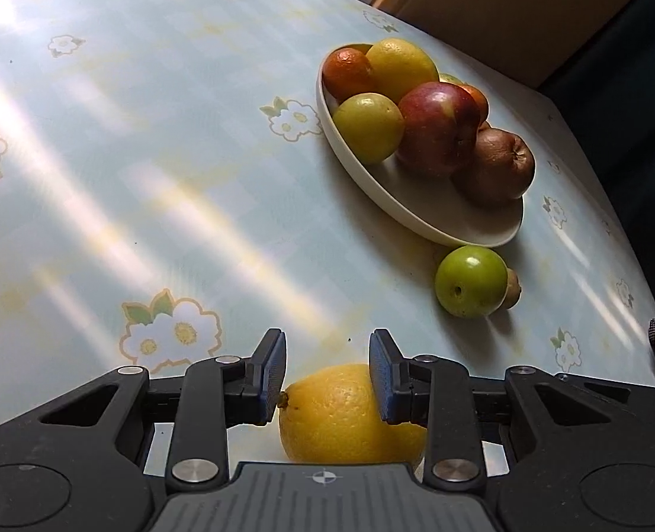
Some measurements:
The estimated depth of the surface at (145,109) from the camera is 22.7 centimetres.
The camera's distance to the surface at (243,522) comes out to 5.3 centimetres.
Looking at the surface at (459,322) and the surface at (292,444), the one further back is the surface at (459,322).
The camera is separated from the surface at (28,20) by 20.6 centimetres.
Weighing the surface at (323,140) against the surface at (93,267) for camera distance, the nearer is the surface at (93,267).
